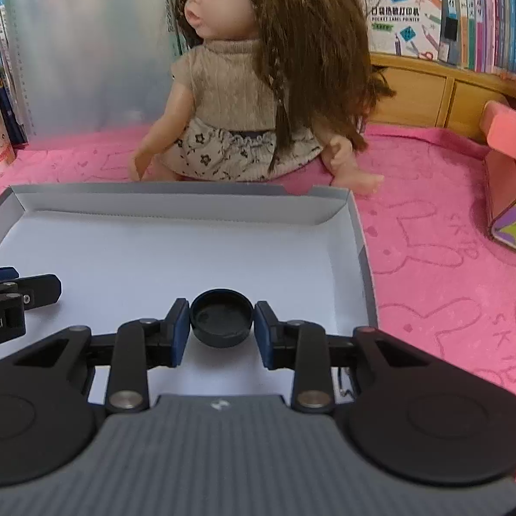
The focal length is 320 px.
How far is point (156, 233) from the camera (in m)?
0.240
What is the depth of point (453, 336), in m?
0.157
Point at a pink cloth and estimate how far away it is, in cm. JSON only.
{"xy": [456, 294], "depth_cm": 17.6}
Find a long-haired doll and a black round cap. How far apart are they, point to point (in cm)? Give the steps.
Long-haired doll: pixel (273, 86), depth ≈ 23.4 cm
Black round cap: pixel (221, 316), depth ≈ 16.0 cm
Gap in the image plane ≈ 16.3 cm
Depth gap = 23.4 − 16.0 = 7.4 cm
Total distance = √(gap in the image plane² + depth gap²) = √(16.3² + 7.4²) = 17.9 cm
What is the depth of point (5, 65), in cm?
32.0
